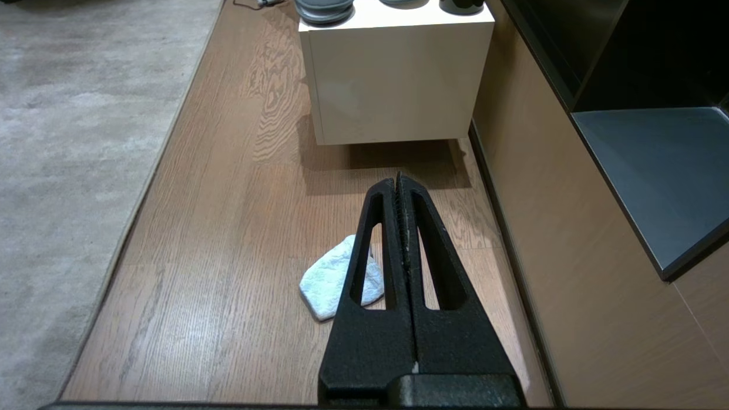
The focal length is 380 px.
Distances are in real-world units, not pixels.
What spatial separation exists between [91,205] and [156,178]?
0.535 ft

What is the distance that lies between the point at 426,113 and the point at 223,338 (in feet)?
2.118

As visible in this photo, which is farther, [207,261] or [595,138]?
[207,261]

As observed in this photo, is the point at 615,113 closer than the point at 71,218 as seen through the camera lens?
Yes

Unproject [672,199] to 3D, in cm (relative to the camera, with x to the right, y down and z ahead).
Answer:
(37.0, -0.7, 45.1)

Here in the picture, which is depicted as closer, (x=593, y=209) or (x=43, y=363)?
(x=593, y=209)

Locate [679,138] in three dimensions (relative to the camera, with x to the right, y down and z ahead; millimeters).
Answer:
(442, -93, 524)

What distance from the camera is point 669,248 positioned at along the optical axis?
406 millimetres

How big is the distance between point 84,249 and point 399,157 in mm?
802

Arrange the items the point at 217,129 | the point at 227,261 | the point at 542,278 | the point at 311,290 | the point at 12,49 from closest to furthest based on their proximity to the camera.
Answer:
1. the point at 542,278
2. the point at 311,290
3. the point at 227,261
4. the point at 217,129
5. the point at 12,49

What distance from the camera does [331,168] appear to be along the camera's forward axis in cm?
103.0

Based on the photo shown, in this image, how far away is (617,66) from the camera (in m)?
0.539

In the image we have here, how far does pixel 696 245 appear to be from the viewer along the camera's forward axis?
1.183 ft

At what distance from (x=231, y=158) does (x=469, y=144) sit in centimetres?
67.2

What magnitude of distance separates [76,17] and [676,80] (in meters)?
2.030

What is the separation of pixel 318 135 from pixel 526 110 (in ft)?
1.503

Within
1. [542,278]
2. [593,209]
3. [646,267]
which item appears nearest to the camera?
[646,267]

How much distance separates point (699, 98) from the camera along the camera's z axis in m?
0.565

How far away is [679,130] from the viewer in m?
0.536

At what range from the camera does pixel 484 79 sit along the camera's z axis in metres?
0.924

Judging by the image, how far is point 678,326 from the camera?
1.272ft

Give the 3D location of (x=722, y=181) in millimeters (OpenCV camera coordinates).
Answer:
(447, -29, 467)

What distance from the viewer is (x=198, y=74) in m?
1.310
